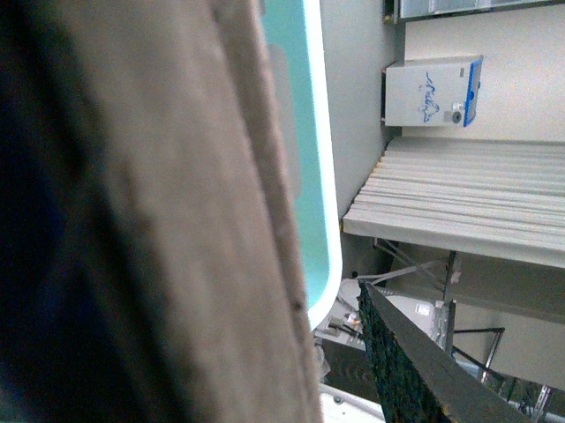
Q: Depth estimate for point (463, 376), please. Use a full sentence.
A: The range from the camera to point (463, 376) is 6.7 cm.
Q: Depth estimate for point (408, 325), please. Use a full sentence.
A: The range from the camera to point (408, 325) is 8.2 cm.
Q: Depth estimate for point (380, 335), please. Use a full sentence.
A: The range from the camera to point (380, 335) is 8.6 cm.
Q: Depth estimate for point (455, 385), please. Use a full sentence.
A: The range from the camera to point (455, 385) is 6.5 cm.
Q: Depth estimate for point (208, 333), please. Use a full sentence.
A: The range from the camera to point (208, 333) is 8.3 cm.
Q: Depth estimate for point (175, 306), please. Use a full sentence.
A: The range from the camera to point (175, 306) is 8.0 cm.
